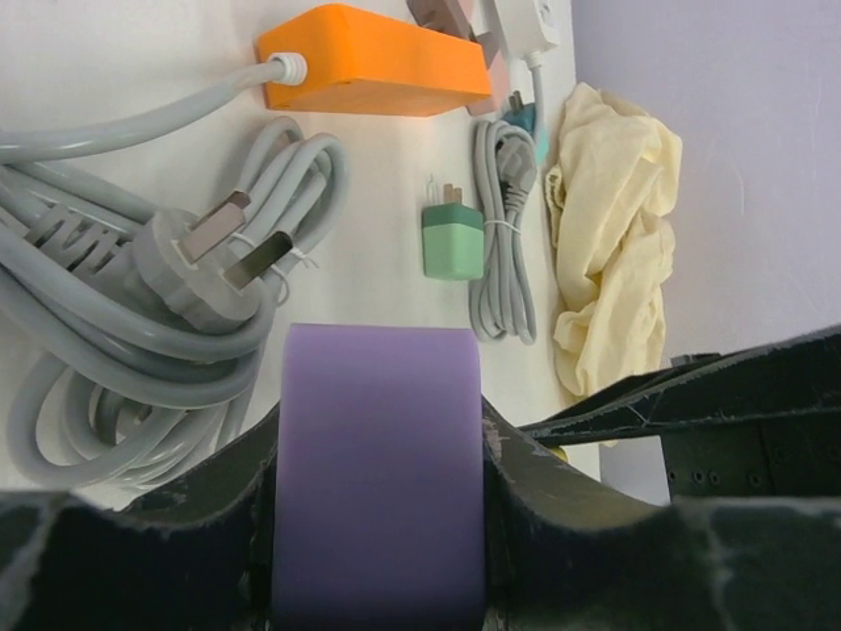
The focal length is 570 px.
Would the teal plug at pixel column 451, row 220 make it through a 30 millimeters-wide passage?
Nope
